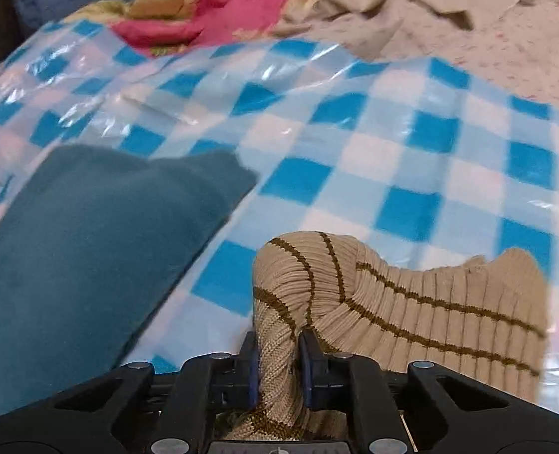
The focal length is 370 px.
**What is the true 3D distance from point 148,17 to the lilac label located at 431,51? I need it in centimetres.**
Lilac label not found

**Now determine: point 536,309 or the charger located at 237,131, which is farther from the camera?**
Not in view

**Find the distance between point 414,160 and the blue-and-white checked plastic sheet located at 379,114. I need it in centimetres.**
7.2 centimeters

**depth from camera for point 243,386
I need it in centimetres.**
8.9 centimeters

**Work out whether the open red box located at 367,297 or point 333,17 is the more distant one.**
No open red box in this image

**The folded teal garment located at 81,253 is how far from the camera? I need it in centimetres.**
24.9 centimeters

